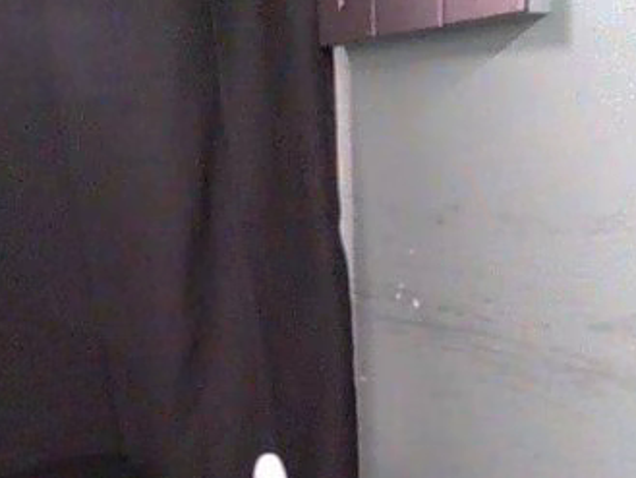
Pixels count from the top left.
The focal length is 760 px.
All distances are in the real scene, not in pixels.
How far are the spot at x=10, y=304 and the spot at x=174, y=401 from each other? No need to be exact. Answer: 24 centimetres.
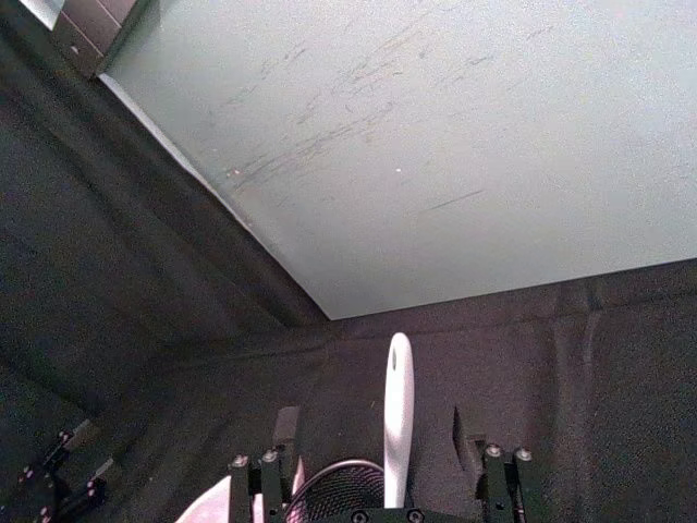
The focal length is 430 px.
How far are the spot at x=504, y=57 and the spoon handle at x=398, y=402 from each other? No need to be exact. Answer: 53 centimetres.
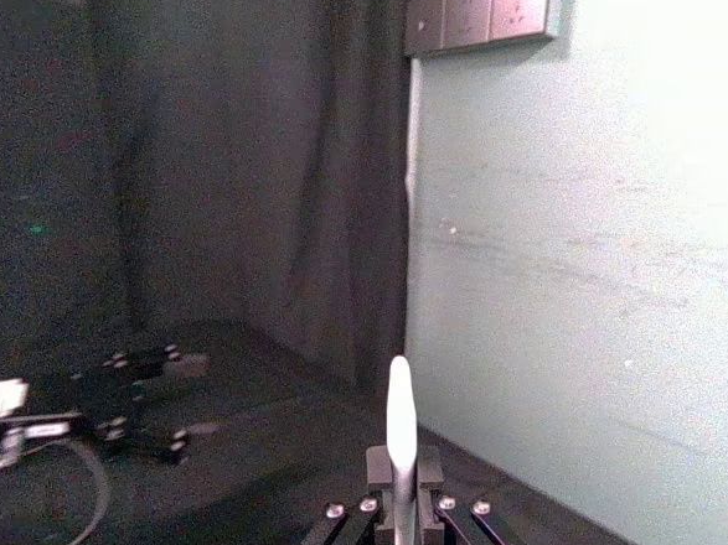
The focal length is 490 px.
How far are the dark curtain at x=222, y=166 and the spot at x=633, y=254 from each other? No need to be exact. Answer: 64 centimetres.
